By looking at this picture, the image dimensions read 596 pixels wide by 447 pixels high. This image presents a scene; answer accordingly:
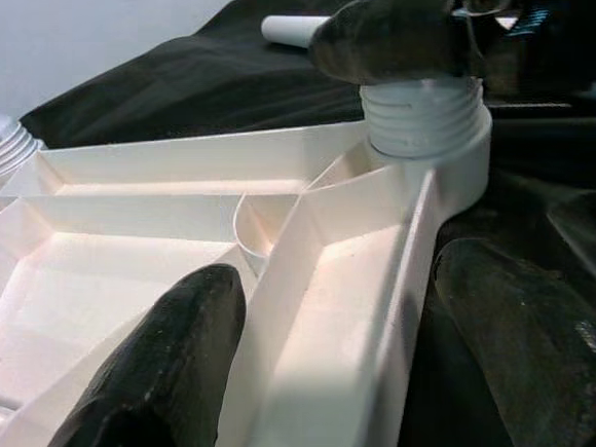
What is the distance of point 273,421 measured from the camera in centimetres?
14.5

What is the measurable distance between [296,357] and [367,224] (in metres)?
0.066

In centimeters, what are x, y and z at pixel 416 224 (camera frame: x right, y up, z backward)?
(4.3, 0.0, -15.1)

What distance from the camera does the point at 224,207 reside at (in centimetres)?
20.4

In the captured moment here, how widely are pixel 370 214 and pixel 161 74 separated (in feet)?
1.013

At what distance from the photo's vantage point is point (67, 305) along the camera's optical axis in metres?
0.227

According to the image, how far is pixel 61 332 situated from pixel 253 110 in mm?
194

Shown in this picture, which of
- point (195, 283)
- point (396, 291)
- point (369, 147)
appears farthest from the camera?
point (369, 147)

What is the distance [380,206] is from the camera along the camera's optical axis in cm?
18.3

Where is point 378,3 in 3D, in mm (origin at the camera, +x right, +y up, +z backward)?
(25, 69, -130)

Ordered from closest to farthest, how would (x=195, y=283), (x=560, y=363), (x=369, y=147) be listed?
1. (x=560, y=363)
2. (x=195, y=283)
3. (x=369, y=147)

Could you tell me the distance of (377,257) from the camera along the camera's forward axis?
181mm

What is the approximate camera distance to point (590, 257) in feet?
0.521

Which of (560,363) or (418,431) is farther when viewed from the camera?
(418,431)

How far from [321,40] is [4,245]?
0.772 feet

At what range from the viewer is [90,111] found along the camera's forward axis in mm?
390

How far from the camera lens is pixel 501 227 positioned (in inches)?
7.09

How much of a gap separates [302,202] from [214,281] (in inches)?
3.86

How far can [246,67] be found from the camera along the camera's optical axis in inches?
14.68

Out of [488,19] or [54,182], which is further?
[54,182]

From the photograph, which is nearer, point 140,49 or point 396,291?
point 396,291

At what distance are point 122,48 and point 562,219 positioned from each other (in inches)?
19.66

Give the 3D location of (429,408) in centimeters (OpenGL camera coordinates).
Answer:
(4.3, -6.1, -13.6)
